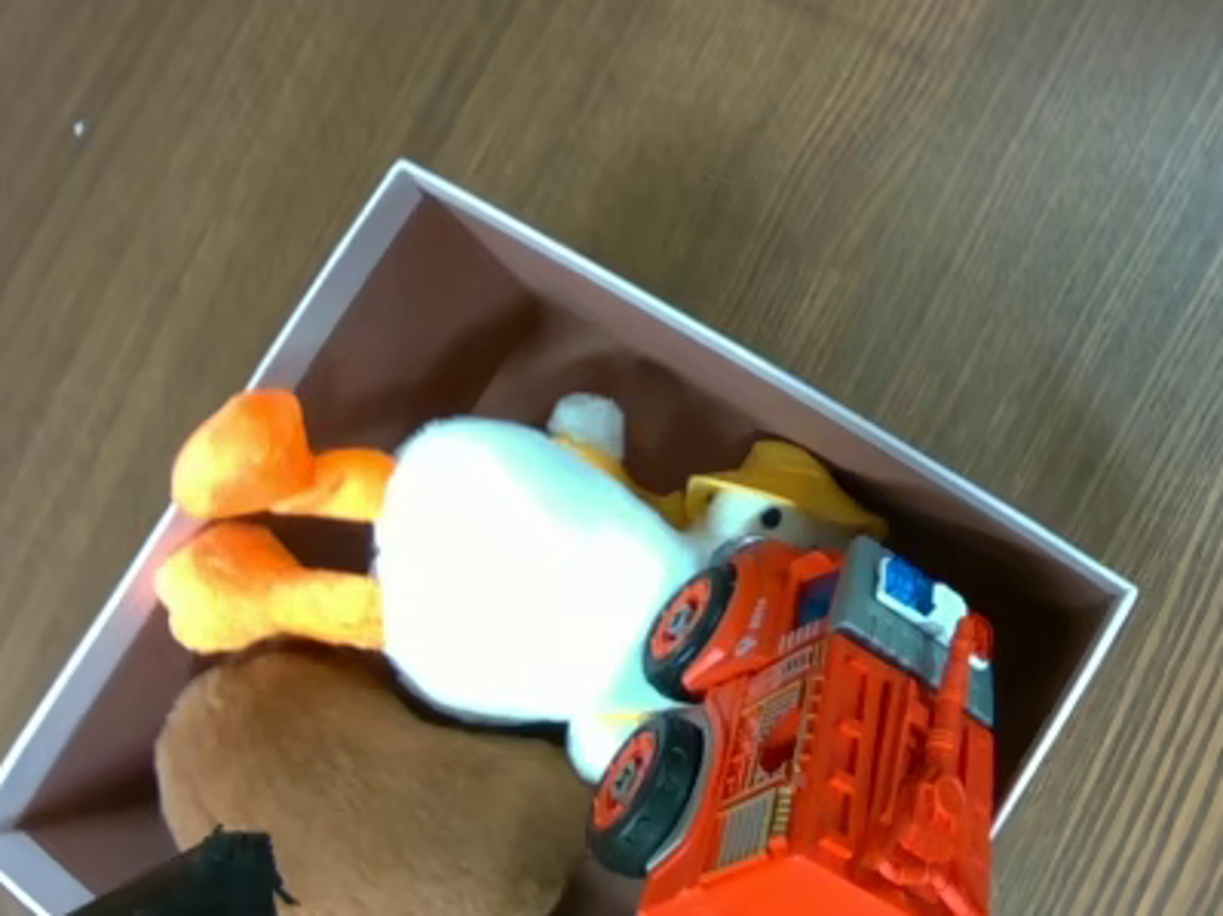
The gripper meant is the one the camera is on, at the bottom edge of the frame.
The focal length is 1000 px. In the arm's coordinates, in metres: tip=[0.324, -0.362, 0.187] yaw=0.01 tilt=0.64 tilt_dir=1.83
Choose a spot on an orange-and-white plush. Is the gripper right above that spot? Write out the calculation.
Orange-and-white plush: pixel (534, 556)
Going straight down, the gripper lands at: (822, 809)
Offset right in the image ≈ -0.077 m
Offset up in the image ≈ 0.050 m
Image right, in the arm's axes = (cos(yaw), sin(yaw)) = (cos(0.01), sin(0.01)) = (1.000, 0.010)
Image up, in the arm's axes = (-sin(yaw), cos(yaw)) = (-0.010, 1.000)
Move = offset right × image right + offset up × image up = -0.077 × (1.000, 0.010) + 0.050 × (-0.010, 1.000) = (-0.077, 0.049) m
Target = tip + move = (0.324, -0.362) + (-0.077, 0.049) = (0.247, -0.313) m
Distance to move = √((-0.077)² + 0.049²) = 0.091 m
Lined up (within 0.02 m)? 0.091 ≥ 0.02, so no
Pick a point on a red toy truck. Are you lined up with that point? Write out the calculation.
Red toy truck: pixel (795, 801)
Going straight down, the gripper lands at: (822, 809)
Offset right in the image ≈ -0.004 m
Offset up in the image ≈ 0.001 m
Image right, in the arm's axes = (cos(yaw), sin(yaw)) = (cos(0.01), sin(0.01)) = (1.000, 0.010)
Image up, in the arm's axes = (-sin(yaw), cos(yaw)) = (-0.010, 1.000)
Move = offset right × image right + offset up × image up = -0.004 × (1.000, 0.010) + 0.001 × (-0.010, 1.000) = (-0.004, 0.001) m
Target = tip + move = (0.324, -0.362) + (-0.004, 0.001) = (0.320, -0.361) m
Distance to move = √((-0.004)² + 0.001²) = 0.004 m
Lined up (within 0.02 m)? 0.004 < 0.02, so yes
